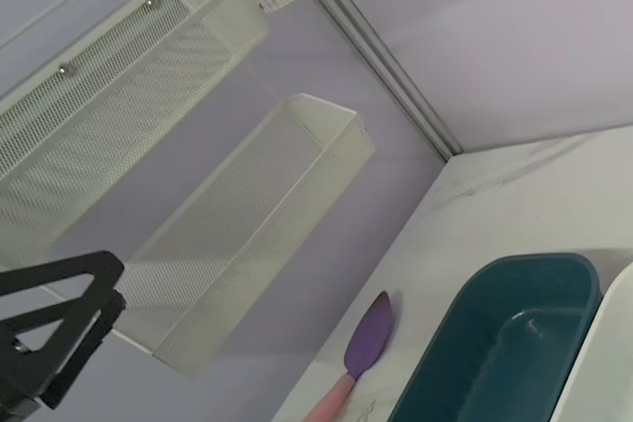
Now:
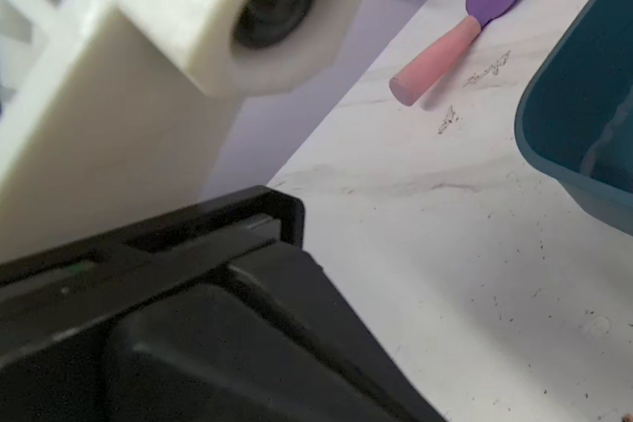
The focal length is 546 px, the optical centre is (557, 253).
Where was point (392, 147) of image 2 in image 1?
out of view
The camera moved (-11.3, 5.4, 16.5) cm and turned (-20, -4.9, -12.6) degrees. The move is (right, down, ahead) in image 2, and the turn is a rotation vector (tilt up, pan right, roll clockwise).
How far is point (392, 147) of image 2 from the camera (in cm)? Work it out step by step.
Match in image 1: out of view, so can't triangulate
Estimated depth ~ 47.0 cm
